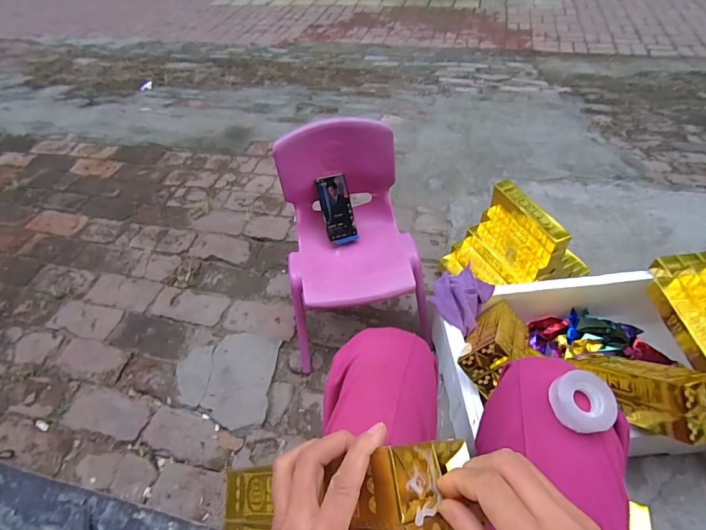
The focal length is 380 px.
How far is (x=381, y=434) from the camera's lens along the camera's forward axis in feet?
0.84

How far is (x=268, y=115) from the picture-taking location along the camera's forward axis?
1798 mm

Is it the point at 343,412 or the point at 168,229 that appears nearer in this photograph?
the point at 343,412

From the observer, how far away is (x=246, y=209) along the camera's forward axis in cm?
136.0

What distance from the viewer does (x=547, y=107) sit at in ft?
5.78

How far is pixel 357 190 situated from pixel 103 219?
3.422 ft

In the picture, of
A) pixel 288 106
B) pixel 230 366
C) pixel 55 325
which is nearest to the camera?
pixel 230 366

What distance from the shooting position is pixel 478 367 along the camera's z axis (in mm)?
668

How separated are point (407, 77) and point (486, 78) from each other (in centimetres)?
44.1

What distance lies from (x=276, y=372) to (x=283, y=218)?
21.58 inches

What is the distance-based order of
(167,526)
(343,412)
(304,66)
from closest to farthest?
(343,412), (167,526), (304,66)

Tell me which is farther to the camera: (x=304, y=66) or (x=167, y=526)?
(x=304, y=66)

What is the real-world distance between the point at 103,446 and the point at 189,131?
132.3 centimetres

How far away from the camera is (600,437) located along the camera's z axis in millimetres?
389

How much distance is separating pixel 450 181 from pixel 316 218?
2.053 feet

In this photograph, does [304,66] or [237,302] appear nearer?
[237,302]

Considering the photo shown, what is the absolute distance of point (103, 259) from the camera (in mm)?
1284

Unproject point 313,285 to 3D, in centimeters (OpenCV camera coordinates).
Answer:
(-8.9, 4.5, 84.6)

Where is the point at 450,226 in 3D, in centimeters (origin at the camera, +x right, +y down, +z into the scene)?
(31.3, -12.5, 121.2)

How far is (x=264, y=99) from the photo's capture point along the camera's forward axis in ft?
6.43

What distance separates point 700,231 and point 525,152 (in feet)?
1.97

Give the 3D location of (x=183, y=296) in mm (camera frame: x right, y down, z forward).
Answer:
(-526, 98, 1170)

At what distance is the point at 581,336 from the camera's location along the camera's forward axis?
83.5 centimetres
